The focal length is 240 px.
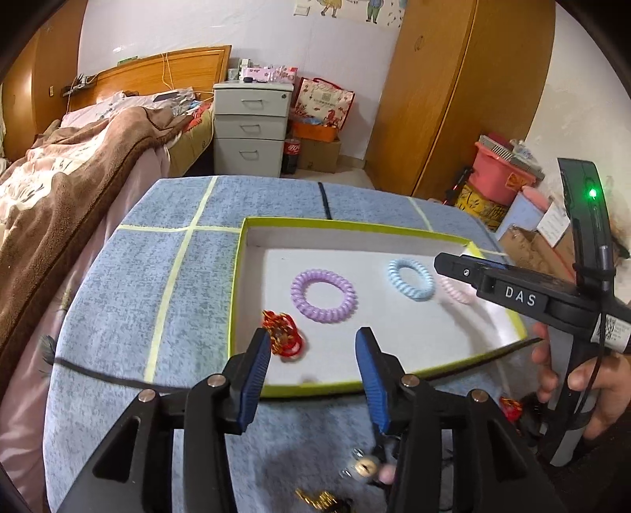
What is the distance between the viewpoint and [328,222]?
0.760ft

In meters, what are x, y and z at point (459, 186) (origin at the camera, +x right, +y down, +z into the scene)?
(0.700, -0.404, 0.945)

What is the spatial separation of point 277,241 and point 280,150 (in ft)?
3.795

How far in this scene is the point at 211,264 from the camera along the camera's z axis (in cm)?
21.0

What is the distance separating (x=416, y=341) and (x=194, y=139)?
1.125 meters

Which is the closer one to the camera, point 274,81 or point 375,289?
point 375,289

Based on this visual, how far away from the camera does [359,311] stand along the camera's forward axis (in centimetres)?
20.3

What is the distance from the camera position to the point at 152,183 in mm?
533

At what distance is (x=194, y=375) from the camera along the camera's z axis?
140mm

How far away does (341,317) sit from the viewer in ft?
0.629

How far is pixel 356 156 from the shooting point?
1683 mm

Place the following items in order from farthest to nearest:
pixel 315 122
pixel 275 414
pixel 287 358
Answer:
1. pixel 315 122
2. pixel 287 358
3. pixel 275 414

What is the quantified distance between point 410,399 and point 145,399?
9.0cm

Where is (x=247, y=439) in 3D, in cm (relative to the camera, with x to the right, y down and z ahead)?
(-4.0, 10.4, 12.0)

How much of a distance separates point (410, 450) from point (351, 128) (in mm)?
1839

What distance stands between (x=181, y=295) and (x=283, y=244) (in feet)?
0.358

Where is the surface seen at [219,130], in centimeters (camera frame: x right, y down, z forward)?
(-47.6, -73.1, 103.5)

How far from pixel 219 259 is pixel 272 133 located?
114.6 centimetres

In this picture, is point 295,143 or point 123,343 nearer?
point 123,343

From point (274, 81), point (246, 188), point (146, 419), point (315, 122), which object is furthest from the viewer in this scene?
point (315, 122)

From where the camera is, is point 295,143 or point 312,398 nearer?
point 312,398

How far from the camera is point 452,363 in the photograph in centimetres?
14.3

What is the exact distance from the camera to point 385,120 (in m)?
1.276
